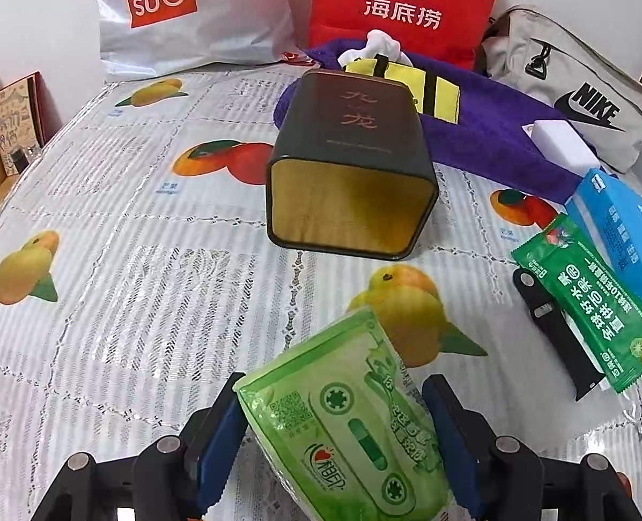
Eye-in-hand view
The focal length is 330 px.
Guess how far the green sachet at (590, 298) is from the lens.
[1] 0.158 m [2] 0.231 m

1

Measure how much further back the white block at (563, 146) is relative to the fruit-print tablecloth at (102, 272).
[1] 0.104 m [2] 0.330 m [3] 0.185 m

1

Estimate the distance from the camera to the Nike pouch at (574, 89).
[1] 0.324 m [2] 0.464 m

1

The green sachet at (590, 298) from the dark tin at (354, 164), distance?
[1] 0.777 m [2] 0.171 m [3] 0.080 m [4] 0.364 m

2

What is the distance between the green soft tissue pack at (359, 448) and the white block at (563, 146), measured point to point?
[1] 0.359 m [2] 1.362 m [3] 0.873 m [4] 0.560 m

1

Checking: how far is the dark tin at (354, 164) from my camera right now?
[1] 0.139 m [2] 0.073 m

1

